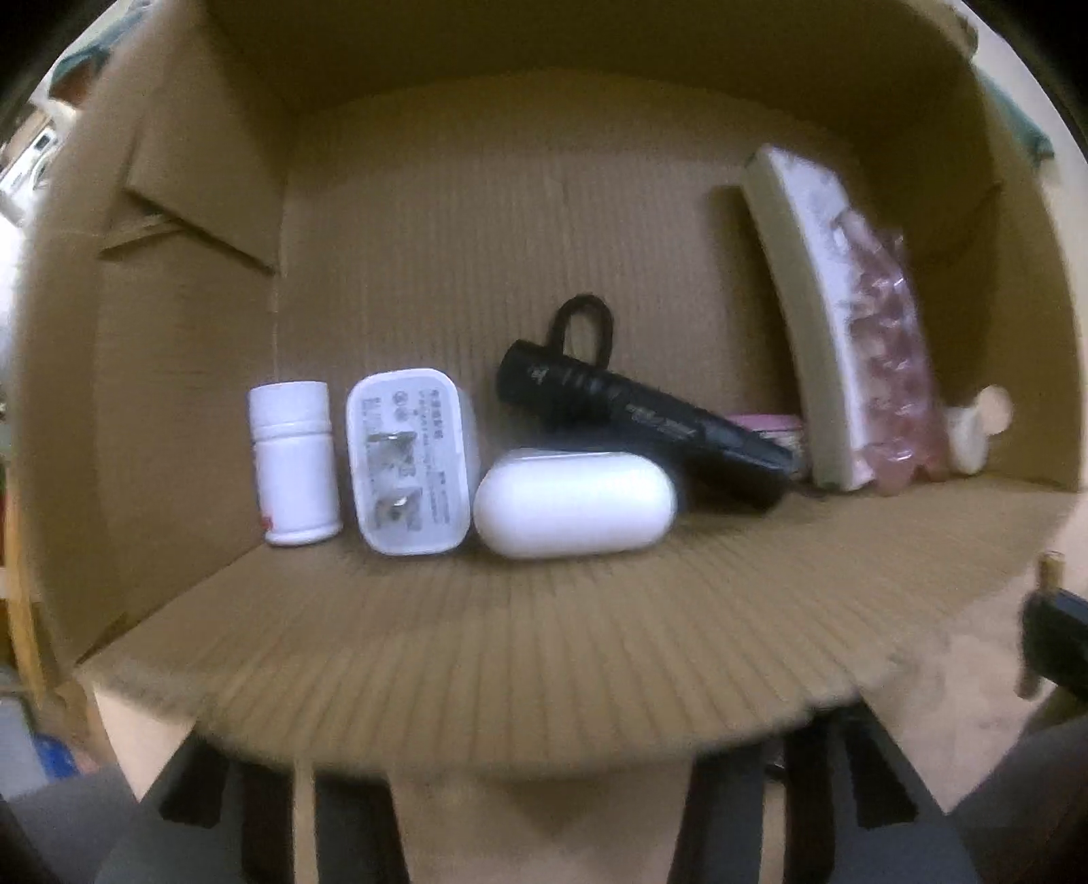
Question: So which is further, the white oval case at (574, 504) or the white remote at (802, 307)? Reply in plain English.
Answer: The white remote sits farther back.

Question: distance from the white bottle at (294, 463) to the black flashlight at (639, 415)? Reply in plain English.
Answer: They're about 9.0 cm apart.

Question: Length of the straight line joining the white oval case at (574, 504) and the white charger at (407, 460)? Reply in plain English.
Answer: About 3.5 cm, straight-line.

Question: Looking at this photo, what's the depth of the open cardboard box at (544, 653)? Reply in plain English.
Answer: The camera is 6.2 cm from the open cardboard box at (544, 653).

